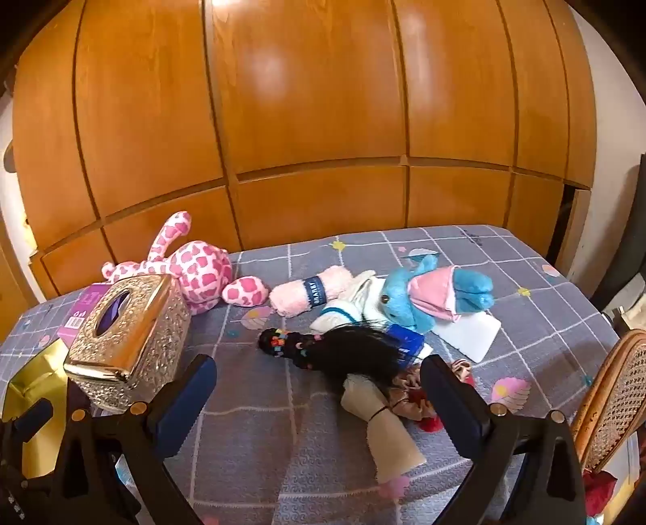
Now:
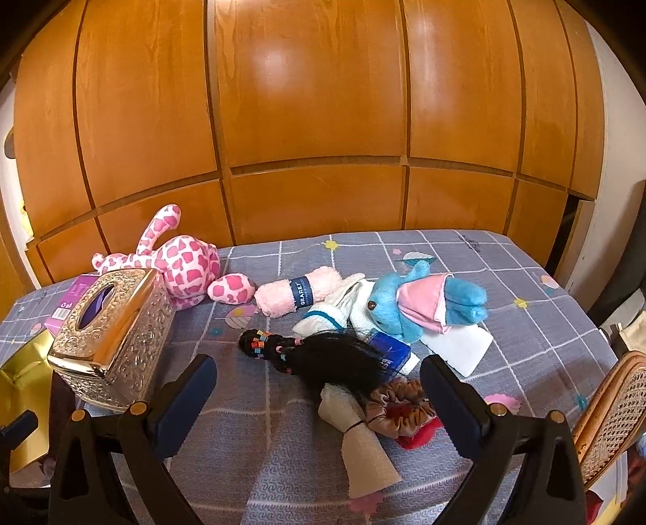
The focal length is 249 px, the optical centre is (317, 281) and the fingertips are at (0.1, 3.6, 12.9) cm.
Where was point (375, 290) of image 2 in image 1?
[386, 285]
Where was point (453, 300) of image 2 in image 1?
[462, 289]
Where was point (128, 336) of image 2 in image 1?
[148, 340]
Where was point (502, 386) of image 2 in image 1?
[512, 370]
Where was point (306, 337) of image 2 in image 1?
[325, 332]
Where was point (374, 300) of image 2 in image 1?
[387, 294]
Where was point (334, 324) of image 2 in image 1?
[350, 319]
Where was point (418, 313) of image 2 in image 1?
[430, 303]
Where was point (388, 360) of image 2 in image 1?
[404, 349]
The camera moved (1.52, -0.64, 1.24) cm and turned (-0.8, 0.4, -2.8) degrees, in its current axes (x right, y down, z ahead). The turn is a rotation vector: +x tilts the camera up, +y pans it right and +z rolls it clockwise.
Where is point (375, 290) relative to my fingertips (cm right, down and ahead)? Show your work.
Match in image 1: (386, 285)
Lens distortion: small
Corrected for the turn = (386, 285) rotated by (0.8, -0.4, 2.8) degrees = (384, 285)
Disparity in x = 384 - 375 = 9 px, too small to triangulate
Depth by eye ≈ 28.7 cm
Right of the camera = (x - centre x) · depth / focal length = (375 - 317) · 28.7 / 249 = 6.7 cm
Down from the camera = (y - centre y) · depth / focal length = (290 - 281) · 28.7 / 249 = 1.0 cm
From the fingertips = (right, down, depth) - fingertips = (6.7, 1.0, 28.7) - (0.1, 3.6, 12.9) = (6.6, -2.6, 15.8) cm
Between the fingers? no
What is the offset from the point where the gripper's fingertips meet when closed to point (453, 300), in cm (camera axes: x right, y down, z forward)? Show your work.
Match in image 1: (462, 289)
Lens distortion: too large to triangulate
Depth by eye ≈ 22.0 cm
Right of the camera ≈ 13.5 cm
Down from the camera ≈ 1.8 cm
From the fingertips = (right, down, depth) - fingertips = (13.5, 1.8, 22.0) - (0.1, 3.6, 12.9) = (13.4, -1.8, 9.1) cm
Between the fingers? no
